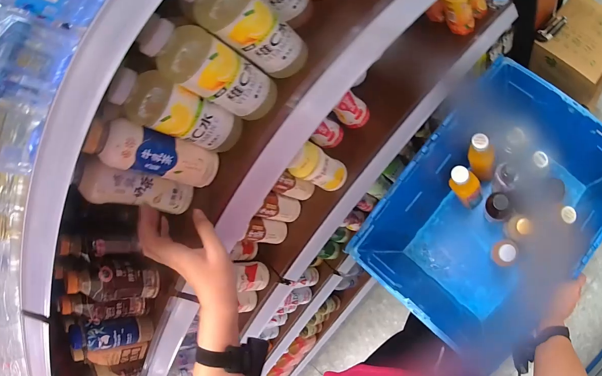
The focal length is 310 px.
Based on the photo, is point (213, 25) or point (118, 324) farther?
point (118, 324)

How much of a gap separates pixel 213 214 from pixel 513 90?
2.371 feet

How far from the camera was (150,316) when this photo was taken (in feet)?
1.67

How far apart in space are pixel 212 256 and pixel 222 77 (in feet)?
0.68

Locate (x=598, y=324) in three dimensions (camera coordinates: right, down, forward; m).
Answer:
(1.224, 0.524, 0.763)

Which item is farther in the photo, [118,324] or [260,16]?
[118,324]

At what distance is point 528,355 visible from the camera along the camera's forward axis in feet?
1.13

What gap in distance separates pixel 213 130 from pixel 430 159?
471 mm

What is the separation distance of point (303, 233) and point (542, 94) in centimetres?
65.0

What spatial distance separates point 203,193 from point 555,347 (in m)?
0.58

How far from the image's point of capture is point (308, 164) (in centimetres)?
56.5

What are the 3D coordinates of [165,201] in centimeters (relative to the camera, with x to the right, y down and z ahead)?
(-20.0, 1.1, 43.1)

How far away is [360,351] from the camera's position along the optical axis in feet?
4.54

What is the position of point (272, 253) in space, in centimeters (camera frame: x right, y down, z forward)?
(-7.1, 15.6, 75.1)

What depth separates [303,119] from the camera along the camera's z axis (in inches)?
15.86

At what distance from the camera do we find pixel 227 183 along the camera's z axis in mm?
436

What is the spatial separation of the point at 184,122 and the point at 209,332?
0.26 metres

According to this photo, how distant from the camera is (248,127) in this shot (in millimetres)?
438

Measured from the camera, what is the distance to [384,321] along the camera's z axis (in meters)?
1.30

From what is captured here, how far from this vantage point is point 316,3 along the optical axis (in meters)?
0.42
